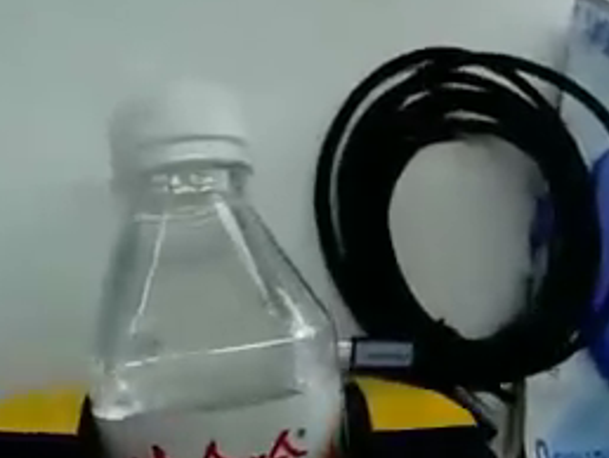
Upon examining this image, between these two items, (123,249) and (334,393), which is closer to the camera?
(334,393)

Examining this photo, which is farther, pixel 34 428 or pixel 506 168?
pixel 506 168

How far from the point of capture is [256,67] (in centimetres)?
15.2

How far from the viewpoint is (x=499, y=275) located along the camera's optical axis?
0.555 ft

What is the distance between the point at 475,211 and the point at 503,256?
0.02 metres

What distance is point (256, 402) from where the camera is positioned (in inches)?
3.23

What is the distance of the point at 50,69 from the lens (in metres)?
0.13

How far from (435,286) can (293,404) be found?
0.292 feet

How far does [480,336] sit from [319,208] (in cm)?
7.4

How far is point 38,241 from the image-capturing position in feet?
0.42

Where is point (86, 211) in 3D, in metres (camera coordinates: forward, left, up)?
(0.132, 0.061, 0.004)

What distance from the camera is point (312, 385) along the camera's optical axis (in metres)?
0.09

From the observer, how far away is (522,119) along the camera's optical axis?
16.1cm

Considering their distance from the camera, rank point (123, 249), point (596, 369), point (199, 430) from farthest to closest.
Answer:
1. point (596, 369)
2. point (123, 249)
3. point (199, 430)

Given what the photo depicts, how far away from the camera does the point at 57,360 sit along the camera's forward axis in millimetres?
125

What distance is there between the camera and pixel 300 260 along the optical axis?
14.9cm

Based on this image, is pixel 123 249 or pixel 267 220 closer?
pixel 123 249

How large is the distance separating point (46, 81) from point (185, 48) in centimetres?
4.5

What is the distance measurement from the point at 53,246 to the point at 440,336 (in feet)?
0.37

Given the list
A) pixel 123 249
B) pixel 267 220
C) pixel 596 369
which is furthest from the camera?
pixel 596 369

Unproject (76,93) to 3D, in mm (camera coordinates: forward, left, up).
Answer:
(134, 67, 40)

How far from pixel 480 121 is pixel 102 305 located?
0.14 m

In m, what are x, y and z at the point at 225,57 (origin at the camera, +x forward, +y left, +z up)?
(0.149, 0.024, 0.054)
